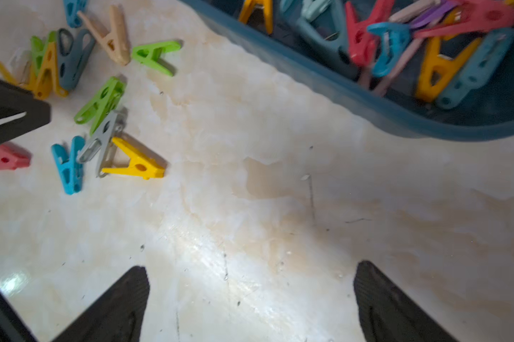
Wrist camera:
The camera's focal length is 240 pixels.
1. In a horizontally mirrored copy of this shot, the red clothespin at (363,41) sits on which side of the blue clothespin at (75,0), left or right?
left
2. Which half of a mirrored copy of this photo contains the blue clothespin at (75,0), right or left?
right
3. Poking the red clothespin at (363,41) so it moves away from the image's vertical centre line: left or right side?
left
